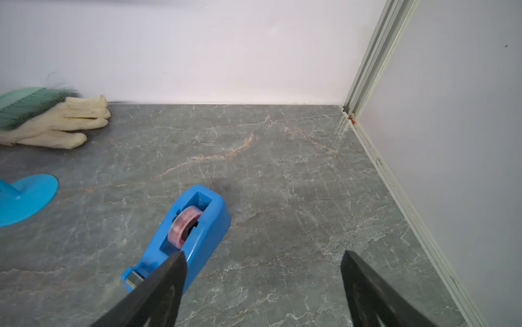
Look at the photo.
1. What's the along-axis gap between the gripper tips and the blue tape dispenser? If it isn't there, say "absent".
~3.3 inches
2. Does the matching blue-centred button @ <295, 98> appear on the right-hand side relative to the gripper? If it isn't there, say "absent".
absent
